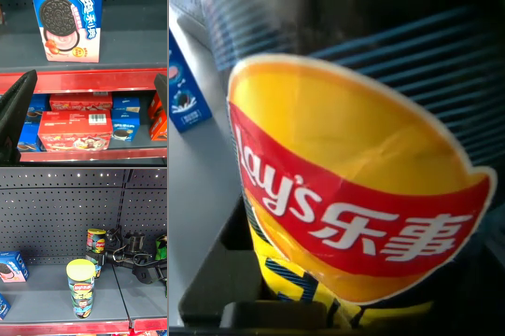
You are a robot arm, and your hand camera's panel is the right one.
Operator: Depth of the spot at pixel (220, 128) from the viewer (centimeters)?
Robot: 38.1 cm
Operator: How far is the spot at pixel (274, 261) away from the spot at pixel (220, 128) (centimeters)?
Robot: 34.3 cm
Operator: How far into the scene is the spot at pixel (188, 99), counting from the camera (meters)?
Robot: 0.352 m
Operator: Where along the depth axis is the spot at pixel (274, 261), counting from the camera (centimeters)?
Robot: 7.3 cm
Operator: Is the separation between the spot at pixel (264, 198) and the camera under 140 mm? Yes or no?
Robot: yes
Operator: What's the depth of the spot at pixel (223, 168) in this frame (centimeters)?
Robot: 33.8 cm
